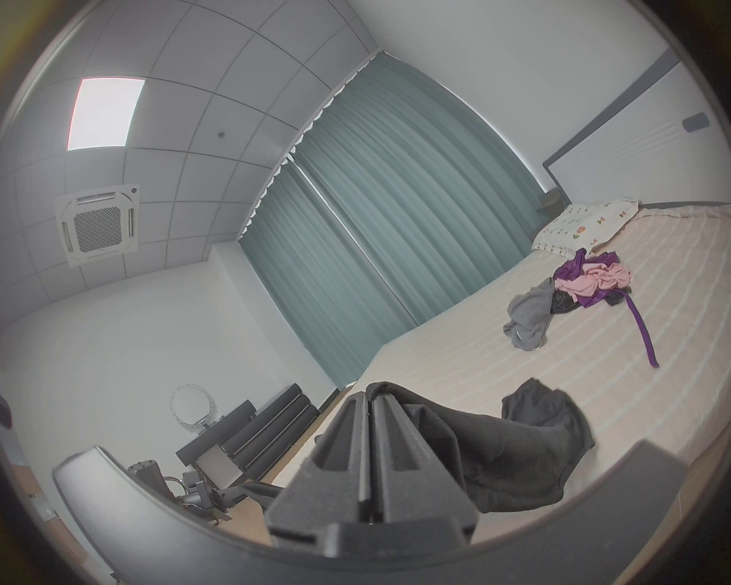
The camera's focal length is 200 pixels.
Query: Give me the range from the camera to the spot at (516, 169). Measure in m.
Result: I'd estimate 1.252 m.
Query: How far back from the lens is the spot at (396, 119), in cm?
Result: It's roughly 150.6 cm from the lens.
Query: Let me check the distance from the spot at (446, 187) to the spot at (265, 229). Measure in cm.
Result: Around 234.3 cm.
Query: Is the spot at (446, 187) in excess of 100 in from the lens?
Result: no
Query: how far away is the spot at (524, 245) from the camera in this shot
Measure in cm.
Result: The camera is 138.8 cm from the spot at (524, 245).
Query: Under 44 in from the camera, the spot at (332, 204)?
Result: no
